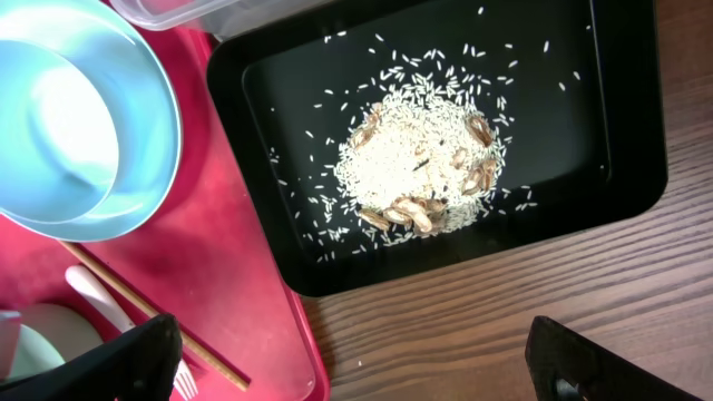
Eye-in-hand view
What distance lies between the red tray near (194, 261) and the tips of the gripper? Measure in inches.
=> 9.9 in.
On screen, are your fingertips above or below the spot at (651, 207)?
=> Below.
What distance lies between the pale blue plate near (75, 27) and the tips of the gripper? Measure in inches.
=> 11.6 in.
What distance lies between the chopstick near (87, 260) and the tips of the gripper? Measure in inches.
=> 12.3 in.
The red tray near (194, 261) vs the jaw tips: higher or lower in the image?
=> Higher.
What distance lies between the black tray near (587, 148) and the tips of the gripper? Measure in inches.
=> 10.1 in.
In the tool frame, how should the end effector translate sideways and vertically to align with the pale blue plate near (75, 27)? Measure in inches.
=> 7.7 in to the left and 3.0 in up.
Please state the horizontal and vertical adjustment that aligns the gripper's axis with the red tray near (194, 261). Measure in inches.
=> 5.4 in to the left and 4.1 in down.
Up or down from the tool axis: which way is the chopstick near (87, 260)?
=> Down.
